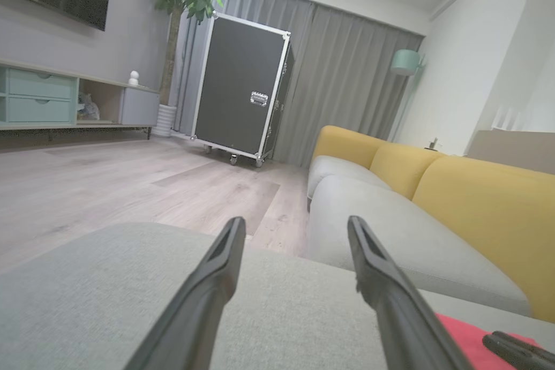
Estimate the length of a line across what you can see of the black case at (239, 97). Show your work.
Real span ≈ 117.8 cm
Edge pixels: (227, 151), (257, 23)
Apparent span = √((257 - 227)² + (151 - 23)²) = 131 px
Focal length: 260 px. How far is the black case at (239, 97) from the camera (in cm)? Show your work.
Depth = focal length · real span / apparent span = 260 · 117.8 / 131 = 233.8 cm
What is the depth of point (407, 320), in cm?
6.4
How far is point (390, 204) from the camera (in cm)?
114.9
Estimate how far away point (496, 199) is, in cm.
96.5
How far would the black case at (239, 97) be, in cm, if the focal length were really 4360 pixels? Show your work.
Depth = focal length · real span / apparent span = 4360 · 117.8 / 131 = 3920.7 cm
